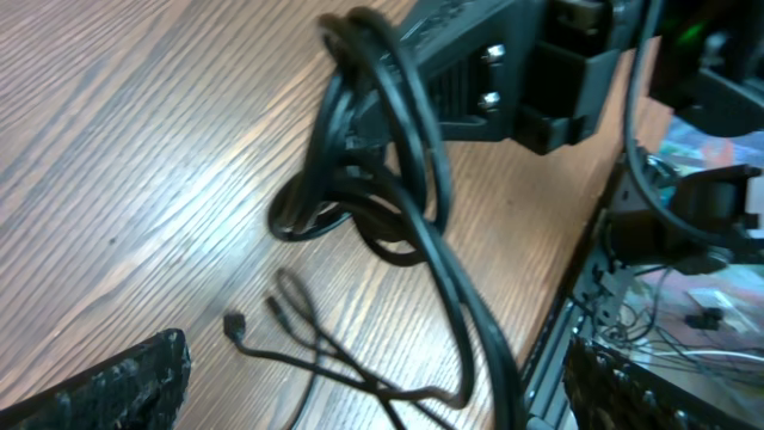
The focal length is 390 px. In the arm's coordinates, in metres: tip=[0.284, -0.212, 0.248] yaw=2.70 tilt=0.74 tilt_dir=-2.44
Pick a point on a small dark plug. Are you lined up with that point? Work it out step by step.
Small dark plug: at (234, 321)
Going straight down, the gripper lands at: (275, 311)
Gap right in the picture: about -0.032 m
Gap up in the picture: about -0.009 m
Picture right, in the arm's axes = (cos(yaw), sin(yaw)) = (cos(2.70), sin(2.70)) = (-0.904, 0.427)
Picture up, in the arm's axes = (-sin(yaw), cos(yaw)) = (-0.427, -0.904)
Move = gap right * picture right + gap up * picture up = -0.032 * (-0.904, 0.427) + (-0.009) * (-0.427, -0.904) = (0.033, -0.006) m
Target = tip + move = (0.284, -0.212) + (0.033, -0.006) = (0.317, -0.218) m
Distance to move = sqrt(0.033^2 + (-0.006)^2) = 0.034 m
Lined up (within 0.02 m)? 0.034 >= 0.02, so no
